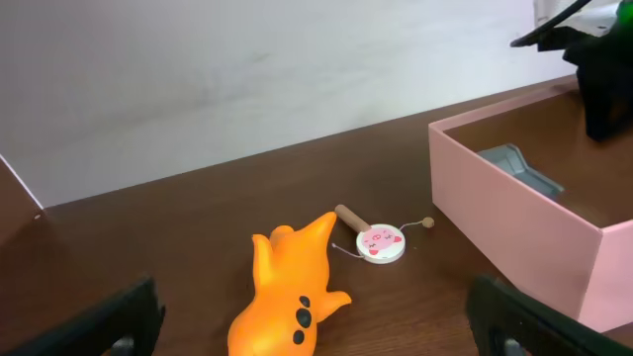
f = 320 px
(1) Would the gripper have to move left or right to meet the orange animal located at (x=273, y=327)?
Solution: left
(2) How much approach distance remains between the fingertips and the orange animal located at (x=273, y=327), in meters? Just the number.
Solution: 0.075
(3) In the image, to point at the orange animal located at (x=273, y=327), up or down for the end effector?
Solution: down
